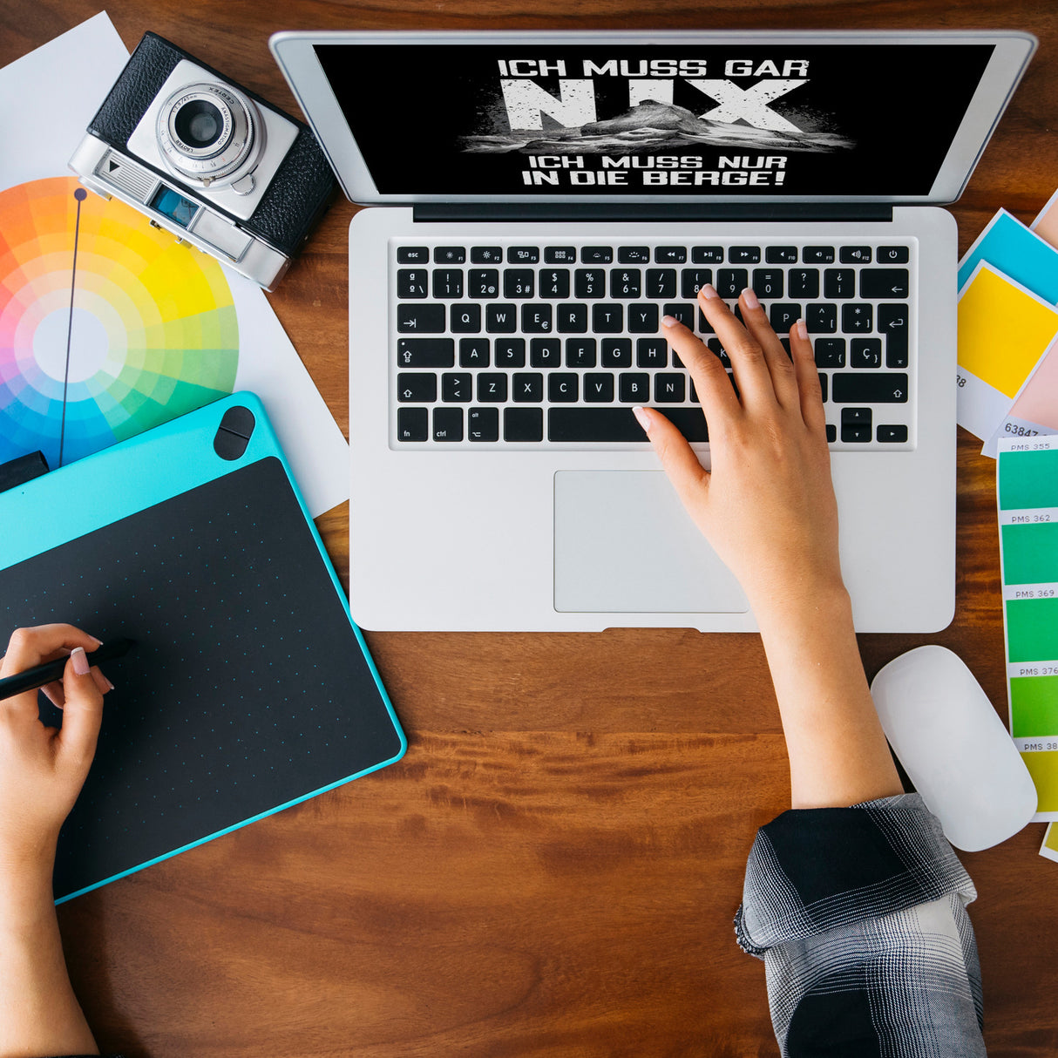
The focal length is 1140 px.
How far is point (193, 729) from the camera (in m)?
0.606
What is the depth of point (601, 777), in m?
0.610
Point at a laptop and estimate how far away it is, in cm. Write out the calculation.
Location: (588, 285)
Endpoints: (350, 417), (1033, 47)
Span in pixels = √((1033 - 350)² + (417 - 47)²) = 777 px
Real span ≈ 39.6 cm
Distance = focal length × real span / span in pixels = 1140 × 39.6 / 777 = 58.1 cm
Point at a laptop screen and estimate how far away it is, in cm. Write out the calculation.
Location: (654, 115)
Endpoints: (342, 110), (960, 121)
Span in pixels = √((960 - 342)² + (121 - 110)²) = 618 px
Real span ≈ 28.0 cm
Distance = focal length × real span / span in pixels = 1140 × 28.0 / 618 = 51.7 cm
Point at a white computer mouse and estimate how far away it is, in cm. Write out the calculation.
Location: (953, 748)
Endpoints: (900, 655), (1007, 837)
Span in pixels = √((1007 - 900)² + (837 - 655)²) = 211 px
Real span ≈ 10.9 cm
Distance = focal length × real span / span in pixels = 1140 × 10.9 / 211 = 58.9 cm
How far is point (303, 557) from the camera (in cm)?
61.0
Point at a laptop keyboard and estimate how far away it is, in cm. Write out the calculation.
Location: (614, 342)
Endpoints: (395, 347), (907, 326)
Span in pixels = √((907 - 395)² + (347 - 326)²) = 512 px
Real span ≈ 26.2 cm
Distance = focal length × real span / span in pixels = 1140 × 26.2 / 512 = 58.3 cm
